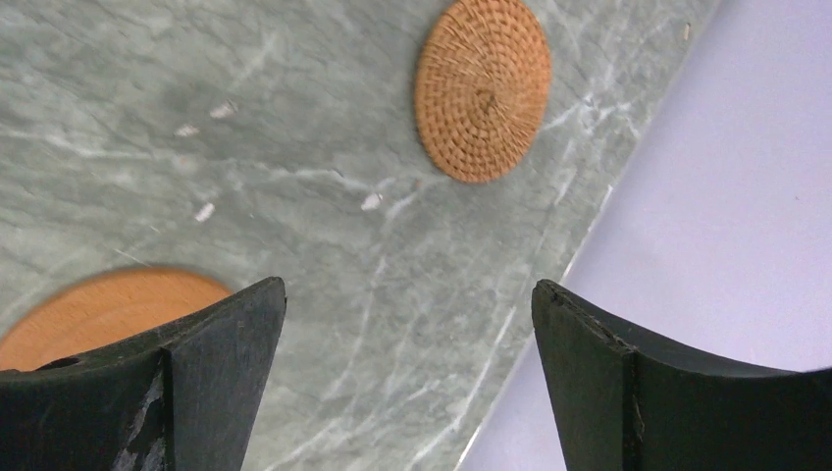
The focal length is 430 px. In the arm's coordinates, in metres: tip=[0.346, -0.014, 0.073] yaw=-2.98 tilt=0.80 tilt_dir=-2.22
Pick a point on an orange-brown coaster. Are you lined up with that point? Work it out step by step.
Orange-brown coaster: pixel (129, 299)
Spot straight below the gripper: (326, 233)
Offset right in the image ≈ -0.080 m
Offset up in the image ≈ -0.008 m
Image right, in the arm's axes = (cos(yaw), sin(yaw)) = (cos(-2.98), sin(-2.98)) = (-0.987, -0.161)
Image up, in the arm's axes = (-sin(yaw), cos(yaw)) = (0.161, -0.987)
Move = offset right × image right + offset up × image up = -0.080 × (-0.987, -0.161) + (-0.008) × (0.161, -0.987) = (0.078, 0.021) m
Goal = tip + move = (0.346, -0.014) + (0.078, 0.021) = (0.424, 0.007) m
Distance to move = √(0.078² + 0.021²) = 0.081 m
Lined up (within 0.02 m)? 0.081 ≥ 0.02, so no
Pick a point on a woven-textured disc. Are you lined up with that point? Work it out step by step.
Woven-textured disc: pixel (484, 74)
Spot straight below the gripper: (326, 233)
Offset right in the image ≈ 0.090 m
Offset up in the image ≈ 0.070 m
Image right, in the arm's axes = (cos(yaw), sin(yaw)) = (cos(-2.98), sin(-2.98)) = (-0.987, -0.161)
Image up, in the arm's axes = (-sin(yaw), cos(yaw)) = (0.161, -0.987)
Move = offset right × image right + offset up × image up = 0.090 × (-0.987, -0.161) + 0.070 × (0.161, -0.987) = (-0.078, -0.084) m
Goal = tip + move = (0.346, -0.014) + (-0.078, -0.084) = (0.268, -0.098) m
Distance to move = √((-0.078)² + (-0.084)²) = 0.115 m
Lined up (within 0.02 m)? 0.115 ≥ 0.02, so no
